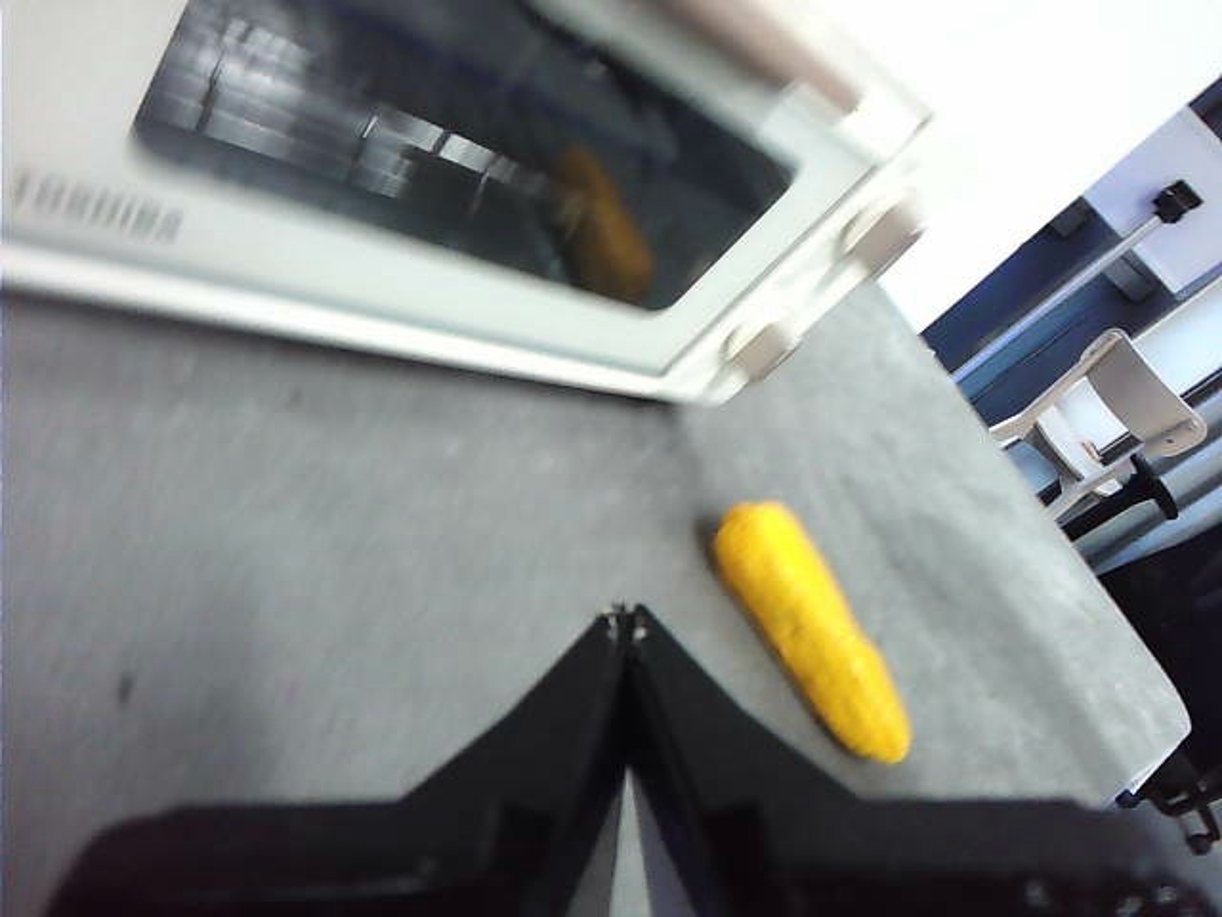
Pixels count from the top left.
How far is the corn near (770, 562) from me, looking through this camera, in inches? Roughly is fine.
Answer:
I'd say 16in.
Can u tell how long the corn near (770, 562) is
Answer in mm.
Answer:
It comes to about 137mm.
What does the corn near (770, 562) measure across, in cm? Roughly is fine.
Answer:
It measures about 4cm.
